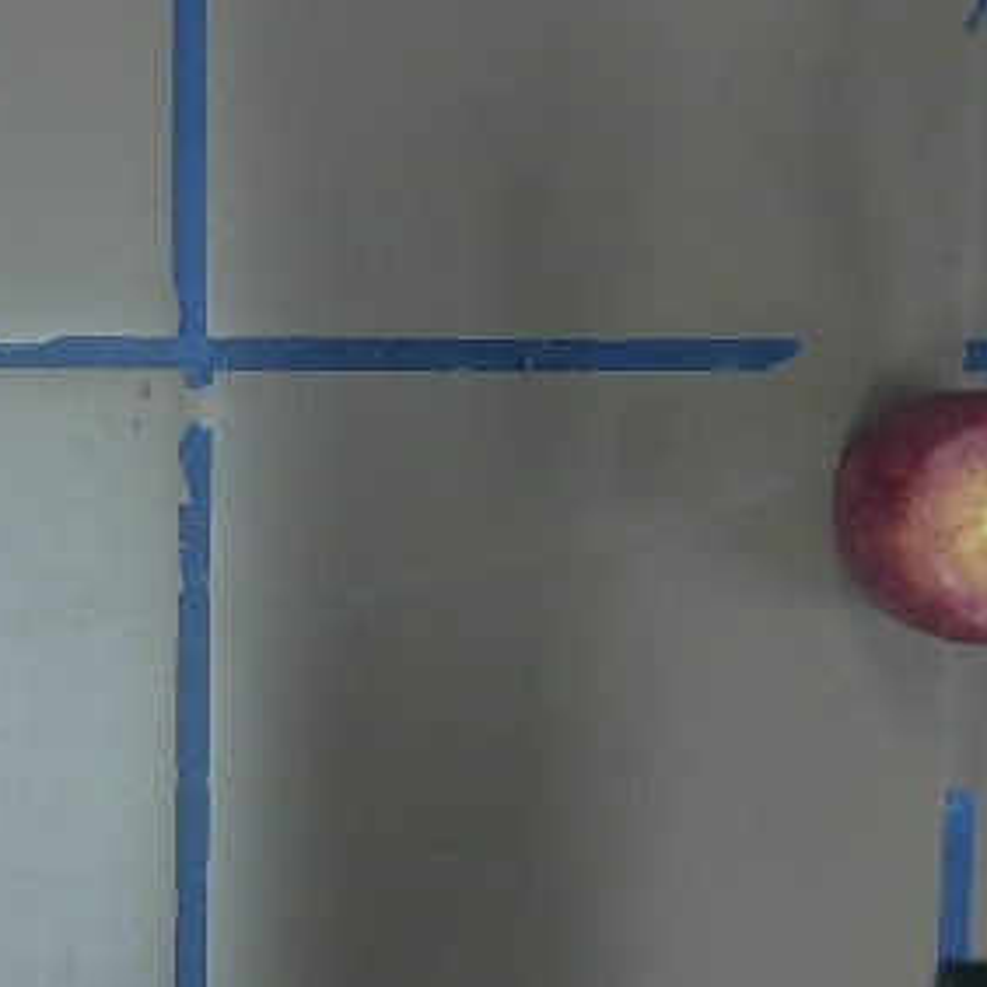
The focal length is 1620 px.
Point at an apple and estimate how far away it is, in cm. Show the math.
Position in the image: (978, 526)
Endpoints: (983, 393), (983, 642)
Size in the image = 642 - 393 = 249 px
Physical size ≈ 6.8 cm
Distance from the camera = focal length · physical size / size in the image = 1620 · 6.8 / 249 = 44.2 cm
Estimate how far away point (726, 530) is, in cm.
50.0
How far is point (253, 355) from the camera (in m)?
0.491
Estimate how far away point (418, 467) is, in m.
0.495
